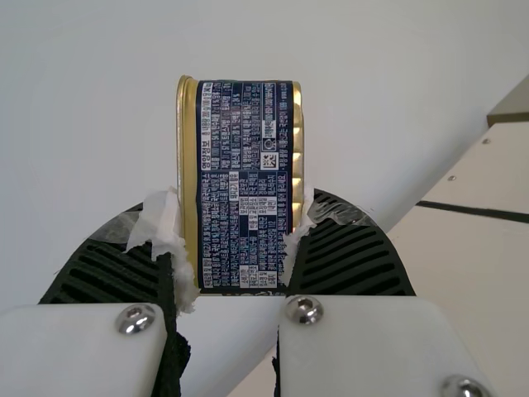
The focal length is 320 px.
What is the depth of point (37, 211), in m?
0.353
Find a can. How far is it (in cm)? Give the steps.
Position in the image: (240, 128)
Endpoints: (240, 81), (240, 292)
Size in pixels = 292 - 81 = 211 px
Real size ≈ 7.6 cm
Distance from the camera = focal length × real size / size in pixels = 320 × 7.6 / 211 = 11.5 cm
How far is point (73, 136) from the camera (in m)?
0.361
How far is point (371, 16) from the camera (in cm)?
52.1
